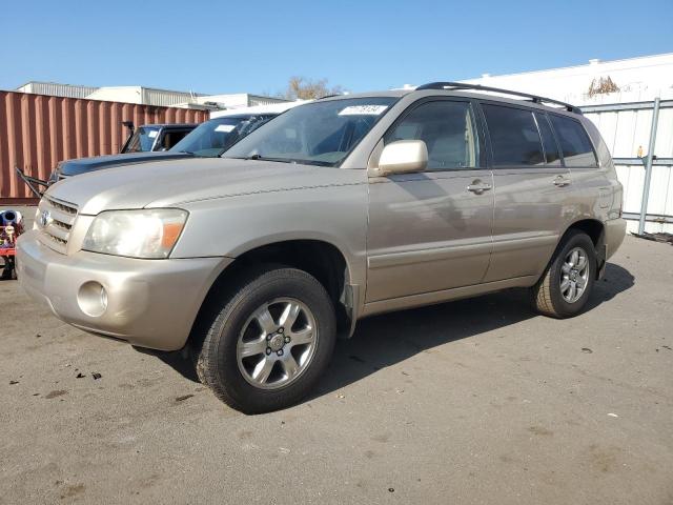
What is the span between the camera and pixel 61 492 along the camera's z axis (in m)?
2.39

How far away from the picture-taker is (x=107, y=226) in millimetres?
2820

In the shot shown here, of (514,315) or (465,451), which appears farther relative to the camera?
(514,315)

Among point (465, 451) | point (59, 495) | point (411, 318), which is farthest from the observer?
point (411, 318)

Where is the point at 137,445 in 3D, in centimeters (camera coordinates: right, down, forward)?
(-95, 92, 278)

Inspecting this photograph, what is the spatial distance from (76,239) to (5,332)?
1.94m

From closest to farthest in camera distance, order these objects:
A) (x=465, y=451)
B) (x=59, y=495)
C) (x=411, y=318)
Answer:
(x=59, y=495) < (x=465, y=451) < (x=411, y=318)

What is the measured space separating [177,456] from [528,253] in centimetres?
302

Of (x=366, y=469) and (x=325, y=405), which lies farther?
(x=325, y=405)

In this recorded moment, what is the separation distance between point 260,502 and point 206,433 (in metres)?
0.64

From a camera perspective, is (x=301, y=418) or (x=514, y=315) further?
(x=514, y=315)

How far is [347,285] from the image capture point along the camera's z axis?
3.41 metres

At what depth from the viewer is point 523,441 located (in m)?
2.94

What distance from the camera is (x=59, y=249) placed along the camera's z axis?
10.0 ft

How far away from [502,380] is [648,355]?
1.39 m

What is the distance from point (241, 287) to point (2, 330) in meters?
2.48

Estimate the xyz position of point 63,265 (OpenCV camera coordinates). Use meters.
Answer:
(-1.34, 0.06, 2.84)

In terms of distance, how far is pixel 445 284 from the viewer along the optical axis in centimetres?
398

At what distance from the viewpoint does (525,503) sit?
2439mm

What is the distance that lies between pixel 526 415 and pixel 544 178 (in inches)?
82.0

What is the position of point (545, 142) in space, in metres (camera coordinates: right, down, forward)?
(1.73, -0.91, 4.80)

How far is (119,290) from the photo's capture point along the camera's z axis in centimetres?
265

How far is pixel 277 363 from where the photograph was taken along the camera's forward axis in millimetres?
3189
